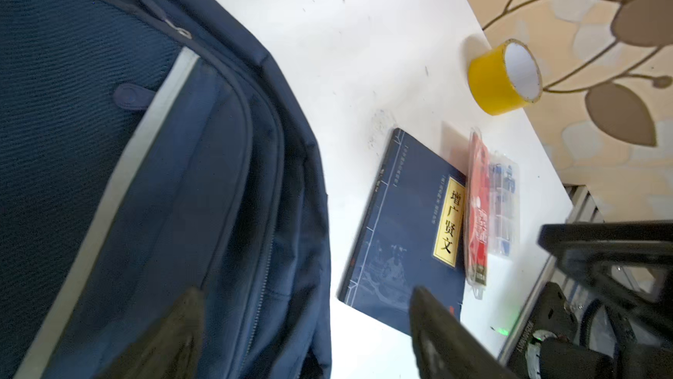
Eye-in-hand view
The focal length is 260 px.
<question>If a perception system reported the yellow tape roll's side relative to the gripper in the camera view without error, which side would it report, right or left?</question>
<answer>right</answer>
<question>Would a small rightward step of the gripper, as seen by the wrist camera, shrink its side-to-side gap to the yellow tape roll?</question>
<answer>yes</answer>
